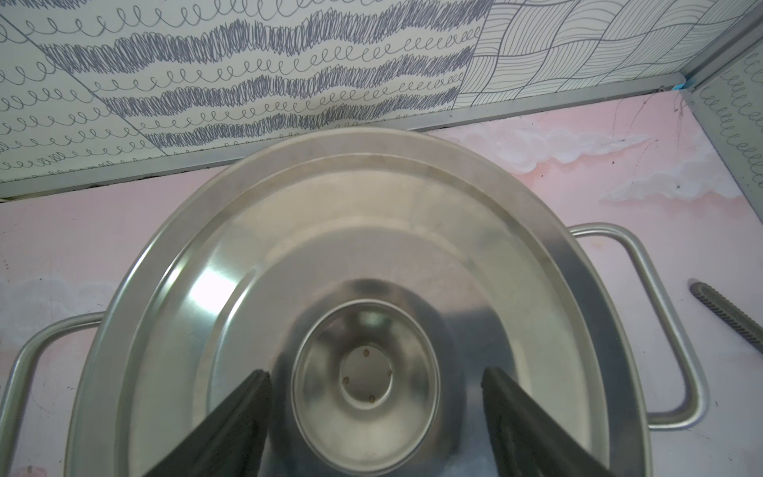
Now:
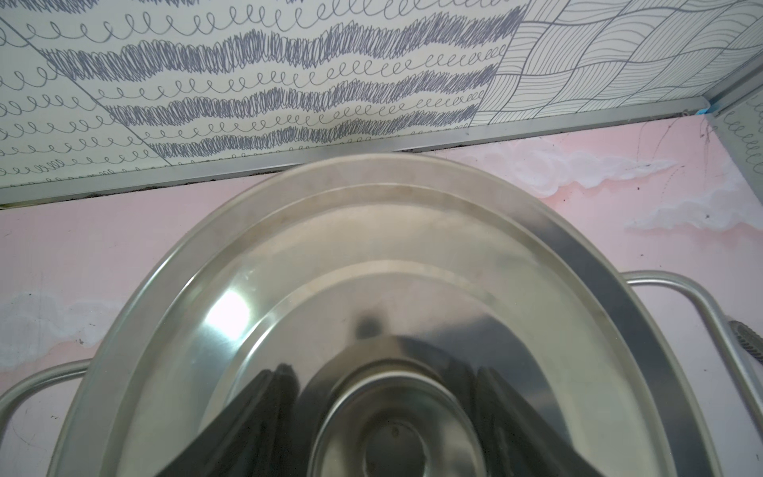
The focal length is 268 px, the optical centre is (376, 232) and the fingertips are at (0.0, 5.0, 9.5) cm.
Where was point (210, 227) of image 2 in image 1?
[205, 195]
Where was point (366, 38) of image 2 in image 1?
[345, 24]
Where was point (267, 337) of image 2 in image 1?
[253, 287]
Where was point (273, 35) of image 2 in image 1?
[257, 25]
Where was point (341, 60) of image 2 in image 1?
[323, 47]
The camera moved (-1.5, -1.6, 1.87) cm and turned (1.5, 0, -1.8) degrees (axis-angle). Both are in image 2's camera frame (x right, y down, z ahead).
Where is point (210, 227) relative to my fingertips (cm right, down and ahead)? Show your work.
Same point in image 1: (205, 195)
Lens distortion: small, but non-square pixels can throw off triangulation
Estimated depth ~ 13.3 cm
Right of the camera = (x - centre x) * depth / focal length = (210 - 376) * 13.3 / 268 = -8.2 cm
Down from the camera = (y - centre y) * depth / focal length = (227 - 232) * 13.3 / 268 = -0.2 cm
From the fingertips = (right, down, depth) - fingertips = (-8.2, -0.2, 13.3) - (0.0, 5.0, 9.5) = (-8.2, -5.2, 3.8) cm
Would closing now pinch that exact spot? no
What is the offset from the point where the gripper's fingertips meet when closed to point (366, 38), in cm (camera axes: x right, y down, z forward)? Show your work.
Same point in image 1: (345, 24)
Lens distortion: small
Corrected for the turn = (345, 24) rotated by (-1.5, 0, 1.8) degrees = (352, 34)
Disparity in x = 352 - 366 = -14 px
Pixels from centre = 352 - 376 = -24 px
Depth = (focal length * move right - pixels from centre * move ahead) / disparity = (268 * (-1.5) - (-24) * 1.87) / (-14) = (-402 - (-44.88)) / (-14) = -357.12 / (-14) = 25.5 cm
Right of the camera ~ -0.9 cm
Down from the camera ~ -17.3 cm
From the fingertips = (right, down, depth) - fingertips = (-0.9, -17.3, 25.5) - (0.0, 5.0, 9.5) = (-0.9, -22.3, 16.0) cm
Would closing now pinch that exact spot? no
